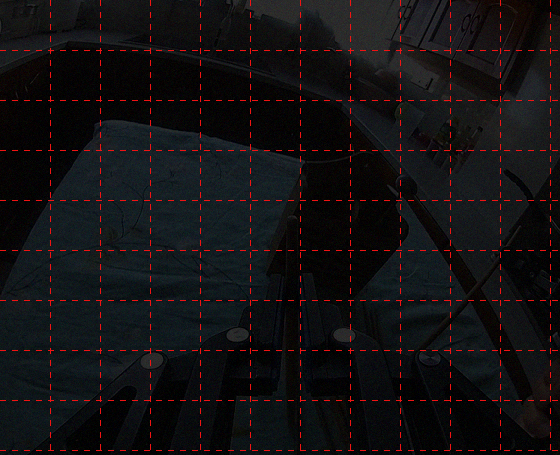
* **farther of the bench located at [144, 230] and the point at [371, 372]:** The bench located at [144, 230]
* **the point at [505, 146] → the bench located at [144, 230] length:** 109 centimeters
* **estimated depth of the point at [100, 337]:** 22 centimeters
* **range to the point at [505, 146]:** 72 centimeters
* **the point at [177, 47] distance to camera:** 118 centimeters
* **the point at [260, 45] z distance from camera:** 144 centimeters
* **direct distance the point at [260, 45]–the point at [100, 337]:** 172 centimeters
